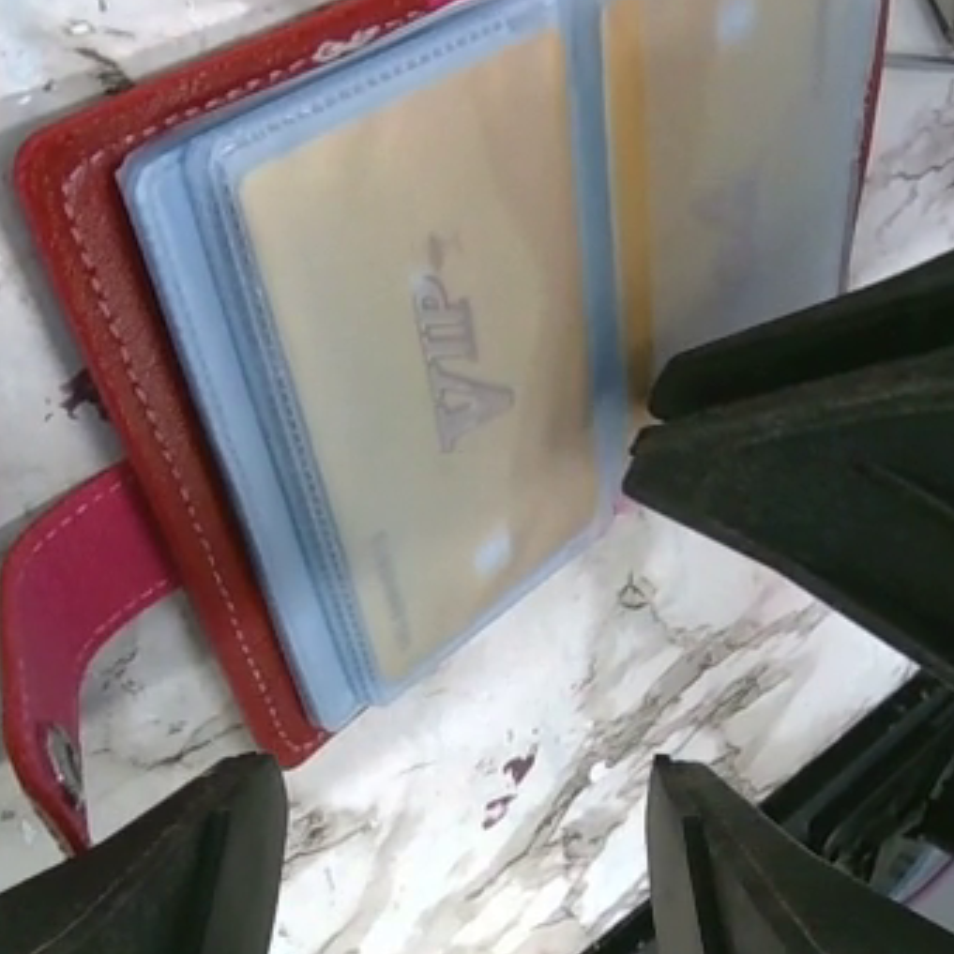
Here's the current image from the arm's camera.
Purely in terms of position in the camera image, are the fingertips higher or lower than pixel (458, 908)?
higher
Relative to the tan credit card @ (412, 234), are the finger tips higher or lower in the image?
lower
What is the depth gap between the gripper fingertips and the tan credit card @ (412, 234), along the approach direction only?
5.3 cm
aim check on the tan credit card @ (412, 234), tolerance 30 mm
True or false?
false
